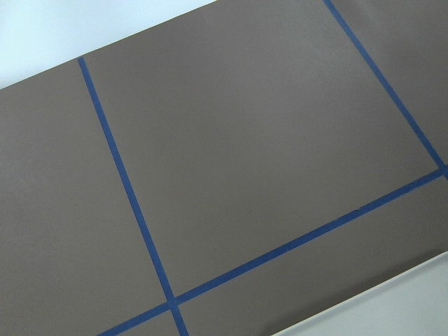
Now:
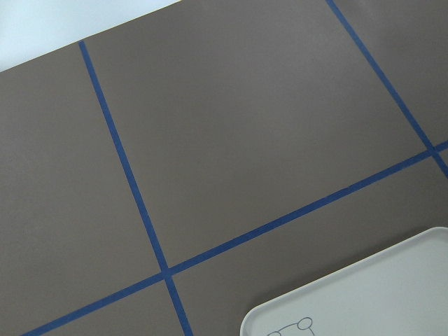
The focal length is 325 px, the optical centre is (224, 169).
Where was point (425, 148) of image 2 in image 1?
[436, 167]
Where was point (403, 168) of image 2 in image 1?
[415, 188]
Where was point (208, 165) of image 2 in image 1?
[213, 187]
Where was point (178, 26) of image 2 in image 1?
[179, 41]
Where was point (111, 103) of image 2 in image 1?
[112, 123]
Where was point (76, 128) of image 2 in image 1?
[76, 149]
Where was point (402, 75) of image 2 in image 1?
[412, 90]
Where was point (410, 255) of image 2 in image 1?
[424, 280]
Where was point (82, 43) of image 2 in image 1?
[82, 59]
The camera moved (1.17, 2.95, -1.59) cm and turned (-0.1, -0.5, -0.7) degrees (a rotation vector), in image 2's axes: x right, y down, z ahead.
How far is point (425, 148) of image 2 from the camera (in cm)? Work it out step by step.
Same point in image 1: (436, 167)
Lens distortion: small
Corrected for the turn = (436, 167) rotated by (0.1, 0.5, 0.7) degrees = (440, 169)
Disparity in y = 169 − 148 = 21 px
Pixels from centre = 169 − 169 = 0 px
Depth = (focal length × move down − pixels from centre × move ahead) / disparity = (325 × 2.95 − 0 × (-1.59)) / 21 = (958.75 − 0) / 21 = 958.75 / 21 = 45.7 cm
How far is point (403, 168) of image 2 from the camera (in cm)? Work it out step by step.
Same point in image 1: (415, 188)
Lens distortion: small
Corrected for the turn = (415, 188) rotated by (0.1, 0.5, 0.7) degrees = (419, 190)
Disparity in y = 190 − 168 = 22 px
Pixels from centre = 190 − 169 = 21 px
Depth = (focal length × move down − pixels from centre × move ahead) / disparity = (325 × 2.95 − 21 × (-1.59)) / 22 = (958.75 − (-33.39)) / 22 = 992.14 / 22 = 45.1 cm
